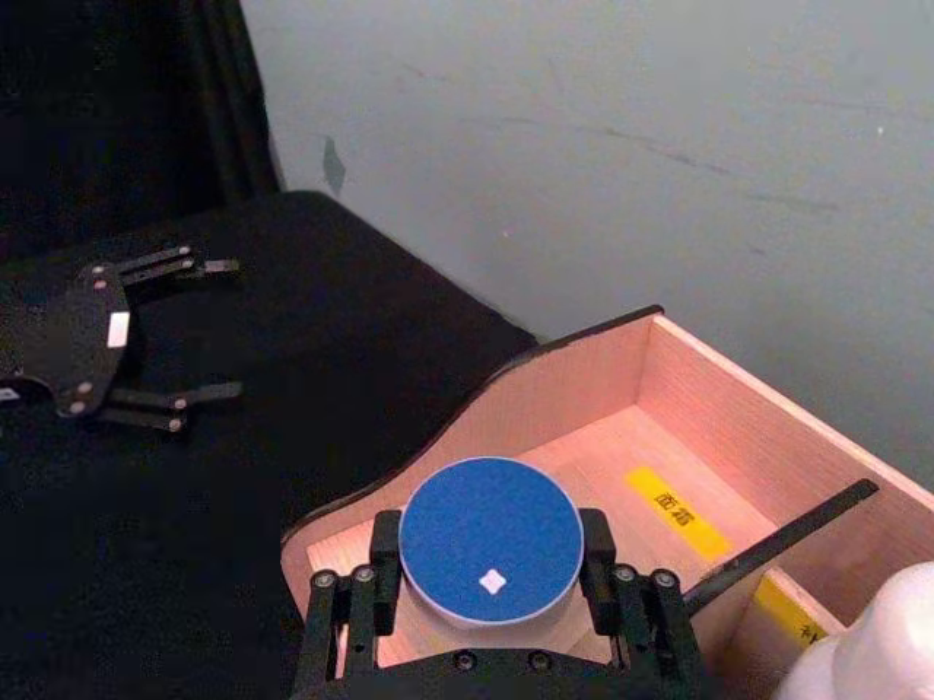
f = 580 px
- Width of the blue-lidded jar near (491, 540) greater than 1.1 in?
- Yes.
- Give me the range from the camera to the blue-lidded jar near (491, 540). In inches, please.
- 5.6 in.
